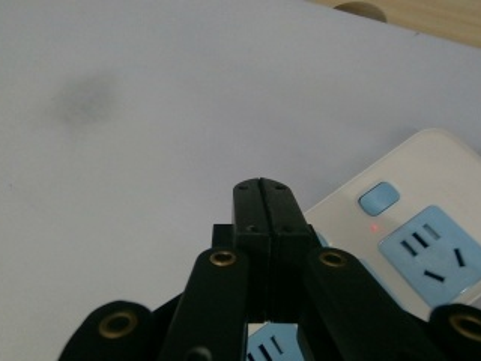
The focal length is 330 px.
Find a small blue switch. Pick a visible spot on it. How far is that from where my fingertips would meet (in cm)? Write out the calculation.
Where the fingertips would meet: pixel (250, 199), depth ≈ 11.2 cm
Small blue switch: pixel (381, 196), depth ≈ 15.5 cm
Forward = object depth - fingertip depth = 15.5 - 11.2 = 4.3 cm
Right of the fingertips ≈ 6.5 cm
Down from the fingertips ≈ 0.1 cm
Straight-line distance = sqrt(forward^2 + right^2 + down^2) = sqrt(4.3^2 + 6.5^2 + 0.1^2) = 7.8 cm
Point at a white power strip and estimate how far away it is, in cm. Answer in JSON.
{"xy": [436, 221], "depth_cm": 14.5}
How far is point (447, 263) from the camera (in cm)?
13.8
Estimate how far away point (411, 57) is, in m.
0.213
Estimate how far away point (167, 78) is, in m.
0.251
